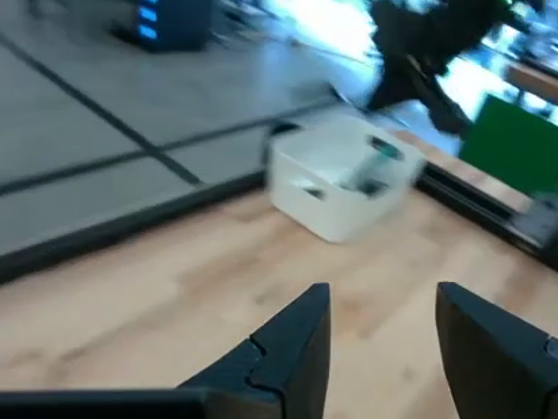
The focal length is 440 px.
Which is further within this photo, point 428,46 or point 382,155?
point 382,155

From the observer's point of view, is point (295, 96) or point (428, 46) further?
point (295, 96)

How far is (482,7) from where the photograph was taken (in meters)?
0.389

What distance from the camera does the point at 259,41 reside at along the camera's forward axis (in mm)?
4197

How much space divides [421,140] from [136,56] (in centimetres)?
291.4

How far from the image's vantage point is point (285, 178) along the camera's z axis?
1.786ft

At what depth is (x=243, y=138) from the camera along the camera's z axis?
100.72 inches

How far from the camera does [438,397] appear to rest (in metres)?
0.376

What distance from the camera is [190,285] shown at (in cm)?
44.4

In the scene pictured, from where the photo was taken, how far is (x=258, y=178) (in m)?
0.606

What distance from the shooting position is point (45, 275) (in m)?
0.426

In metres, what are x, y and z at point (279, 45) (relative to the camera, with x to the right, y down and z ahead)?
(0.020, -1.551, 4.261)

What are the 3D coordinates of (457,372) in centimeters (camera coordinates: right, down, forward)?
(3.7, 3.4, 8.5)

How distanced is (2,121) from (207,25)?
6.241 ft

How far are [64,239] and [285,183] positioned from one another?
24.0 cm

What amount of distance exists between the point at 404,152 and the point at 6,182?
1.749 meters

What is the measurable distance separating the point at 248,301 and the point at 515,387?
38.8 centimetres

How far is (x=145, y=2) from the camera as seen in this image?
3324mm

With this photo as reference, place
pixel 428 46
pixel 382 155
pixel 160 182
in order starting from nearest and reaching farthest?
pixel 428 46 → pixel 382 155 → pixel 160 182

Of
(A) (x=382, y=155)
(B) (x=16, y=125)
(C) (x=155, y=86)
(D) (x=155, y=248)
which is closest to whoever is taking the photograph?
(D) (x=155, y=248)

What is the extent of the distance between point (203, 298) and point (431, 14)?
1.142 feet

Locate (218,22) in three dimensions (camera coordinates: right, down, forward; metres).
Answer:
(-0.504, -1.615, 3.969)

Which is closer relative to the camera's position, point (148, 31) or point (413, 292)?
point (413, 292)
